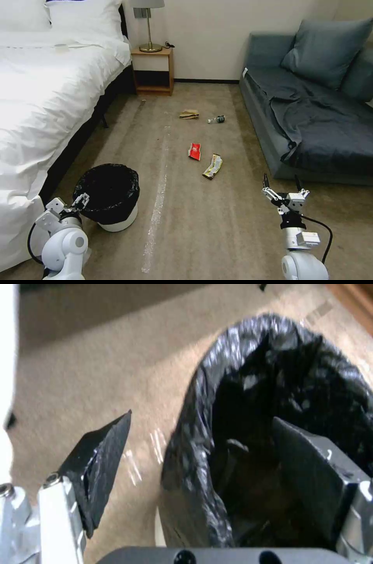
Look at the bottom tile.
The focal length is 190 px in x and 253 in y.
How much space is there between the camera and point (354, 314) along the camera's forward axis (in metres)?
1.078

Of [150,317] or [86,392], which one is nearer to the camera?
[86,392]

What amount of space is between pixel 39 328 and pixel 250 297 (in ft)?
2.395

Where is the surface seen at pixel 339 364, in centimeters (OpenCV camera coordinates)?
(18.4, -5.3, 22.6)

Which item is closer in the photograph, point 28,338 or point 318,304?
point 28,338

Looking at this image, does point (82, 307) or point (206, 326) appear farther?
point (206, 326)

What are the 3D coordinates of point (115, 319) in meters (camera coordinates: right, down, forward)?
(-0.186, -0.208, 0.501)

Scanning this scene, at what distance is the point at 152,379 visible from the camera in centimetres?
47.2

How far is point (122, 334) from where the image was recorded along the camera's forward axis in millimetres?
491

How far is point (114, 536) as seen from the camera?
0.332 meters

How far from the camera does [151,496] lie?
371mm

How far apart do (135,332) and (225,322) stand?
0.324 meters

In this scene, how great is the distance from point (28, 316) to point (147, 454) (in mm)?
375

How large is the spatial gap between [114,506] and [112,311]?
38.1 centimetres

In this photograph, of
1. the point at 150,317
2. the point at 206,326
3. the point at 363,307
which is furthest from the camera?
the point at 363,307

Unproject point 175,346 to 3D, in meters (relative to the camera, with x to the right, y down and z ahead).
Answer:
(-0.029, -0.162, 0.537)

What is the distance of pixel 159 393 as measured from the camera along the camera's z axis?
0.465 m

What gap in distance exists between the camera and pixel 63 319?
451 mm

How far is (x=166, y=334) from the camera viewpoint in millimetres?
542

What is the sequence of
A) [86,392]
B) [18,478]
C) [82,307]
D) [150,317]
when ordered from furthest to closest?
[150,317] > [82,307] > [86,392] > [18,478]

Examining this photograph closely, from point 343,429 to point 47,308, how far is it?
61.0cm

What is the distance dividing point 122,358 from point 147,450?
7.49 inches

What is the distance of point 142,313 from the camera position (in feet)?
1.779
